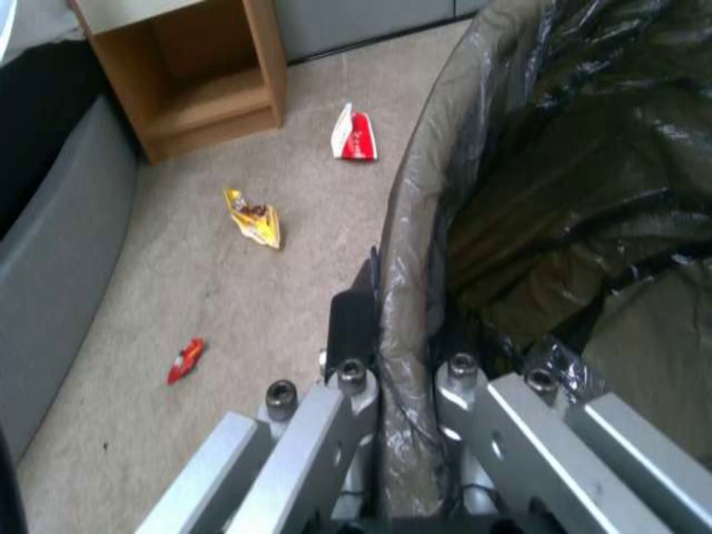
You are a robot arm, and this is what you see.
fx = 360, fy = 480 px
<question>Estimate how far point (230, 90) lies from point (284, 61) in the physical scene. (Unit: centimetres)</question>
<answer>I'd say 19.9cm.</answer>
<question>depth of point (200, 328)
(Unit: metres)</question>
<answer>Depth: 0.676m.</answer>
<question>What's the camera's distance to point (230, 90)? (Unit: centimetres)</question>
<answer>Looks like 104.2cm.</answer>
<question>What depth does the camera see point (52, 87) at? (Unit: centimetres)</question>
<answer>About 73.5cm from the camera.</answer>
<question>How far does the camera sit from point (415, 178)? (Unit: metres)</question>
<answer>Somewhere near 0.124m.</answer>
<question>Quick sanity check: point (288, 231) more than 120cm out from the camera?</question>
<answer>no</answer>
